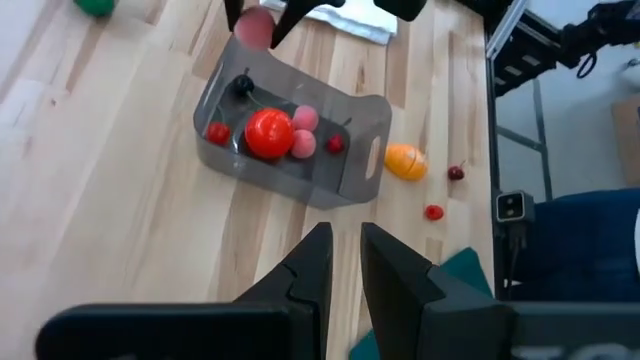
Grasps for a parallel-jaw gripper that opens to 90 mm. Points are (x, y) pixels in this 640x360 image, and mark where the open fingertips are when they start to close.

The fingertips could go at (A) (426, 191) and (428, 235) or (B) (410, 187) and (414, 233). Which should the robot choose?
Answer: A

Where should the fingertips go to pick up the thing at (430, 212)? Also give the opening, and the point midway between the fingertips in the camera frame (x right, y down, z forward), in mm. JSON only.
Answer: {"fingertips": [[426, 199], [435, 227]], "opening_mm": 42, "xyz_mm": [156, 43, 465]}

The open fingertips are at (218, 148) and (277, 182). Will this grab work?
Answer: No

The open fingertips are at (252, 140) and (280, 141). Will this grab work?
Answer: No

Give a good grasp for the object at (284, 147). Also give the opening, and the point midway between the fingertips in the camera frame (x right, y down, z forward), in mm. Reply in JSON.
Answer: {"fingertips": [[238, 120], [293, 156]], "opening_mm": 75, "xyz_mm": [-65, -51, 377]}

